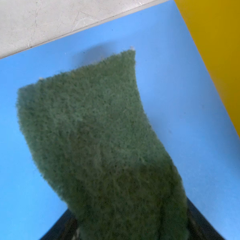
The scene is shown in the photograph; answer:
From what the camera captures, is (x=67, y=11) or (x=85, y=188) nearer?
(x=85, y=188)

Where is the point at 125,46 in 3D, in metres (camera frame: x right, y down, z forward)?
(0.006, -0.065, 0.127)

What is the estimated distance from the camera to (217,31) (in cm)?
8.9

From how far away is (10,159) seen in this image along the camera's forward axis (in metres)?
0.12

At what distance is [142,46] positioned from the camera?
0.12 meters

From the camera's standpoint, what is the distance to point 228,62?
0.286 ft

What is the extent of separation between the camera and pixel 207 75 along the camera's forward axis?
0.11 metres

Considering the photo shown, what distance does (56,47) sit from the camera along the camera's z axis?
13.7 centimetres

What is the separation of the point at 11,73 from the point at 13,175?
8.7cm

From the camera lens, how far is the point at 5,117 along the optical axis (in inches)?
5.12

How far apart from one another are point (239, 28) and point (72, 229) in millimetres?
138

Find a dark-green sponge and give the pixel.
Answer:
[94,135]

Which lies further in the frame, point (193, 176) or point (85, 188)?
point (193, 176)

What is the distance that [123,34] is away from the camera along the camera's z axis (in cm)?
13.0

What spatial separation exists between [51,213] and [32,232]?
0.059 ft

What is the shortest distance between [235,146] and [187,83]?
59 mm

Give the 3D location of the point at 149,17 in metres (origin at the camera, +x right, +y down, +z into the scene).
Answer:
(0.030, -0.094, 0.129)

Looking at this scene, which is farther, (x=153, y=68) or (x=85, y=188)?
(x=153, y=68)
